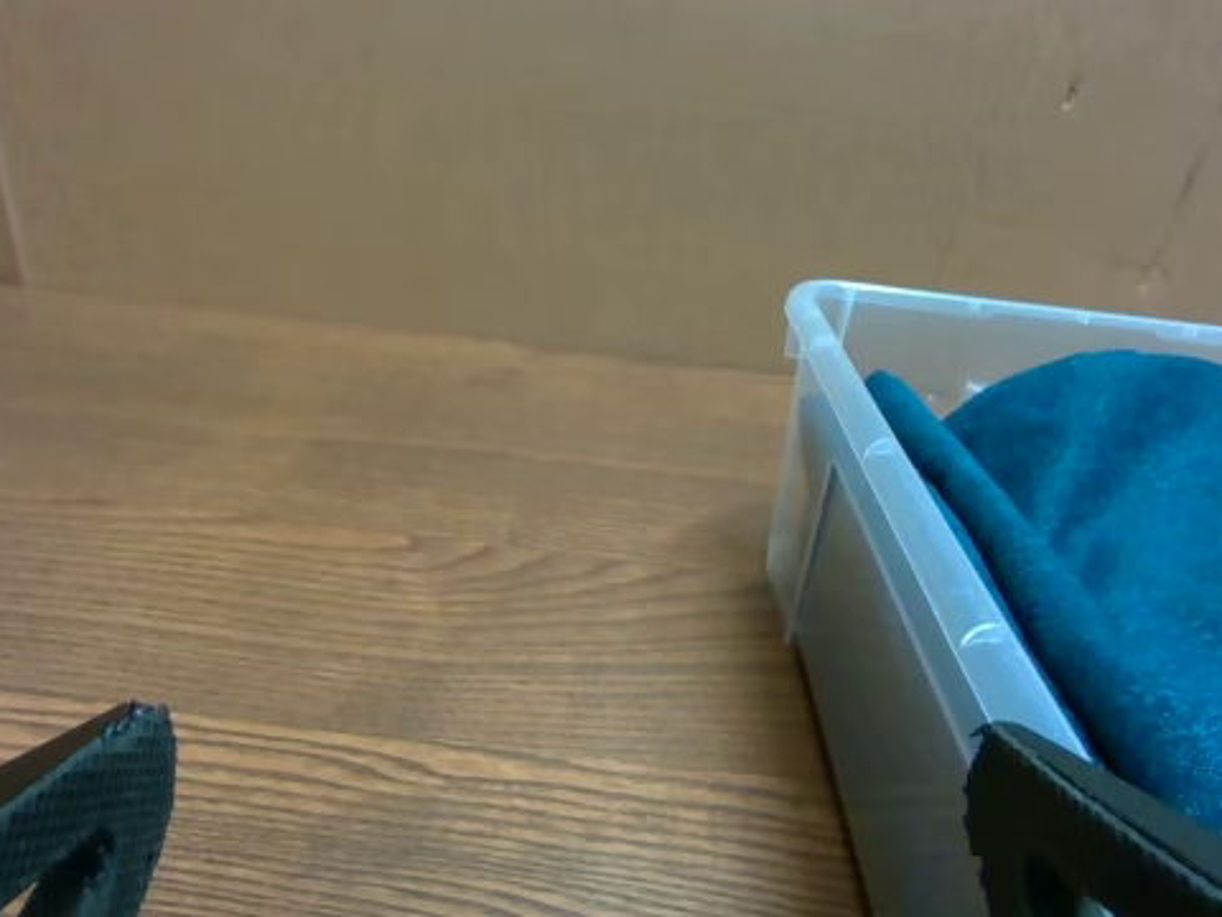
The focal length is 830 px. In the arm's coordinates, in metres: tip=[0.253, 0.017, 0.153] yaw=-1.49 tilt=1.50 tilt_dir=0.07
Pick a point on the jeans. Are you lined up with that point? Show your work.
Jeans: pixel (1177, 546)
Going straight down, the gripper lands: below the picture
Error right in the picture ~ 0.200 m
Error up in the picture ~ 0.145 m
Picture right, in the arm's axes = (cos(yaw), sin(yaw)) = (cos(-1.49), sin(-1.49)) = (0.081, -0.997)
Picture up, in the arm's axes = (-sin(yaw), cos(yaw)) = (0.997, 0.081)
Move = error right * picture right + error up * picture up = 0.200 * (0.081, -0.997) + 0.145 * (0.997, 0.081) = (0.161, -0.188) m
New position = tip + move = (0.253, 0.017) + (0.161, -0.188) = (0.414, -0.171) m
Length of the move = sqrt(0.161**2 + (-0.188)**2) = 0.248 m
Lined up (within 0.02 m)? 0.248 >= 0.02, so no
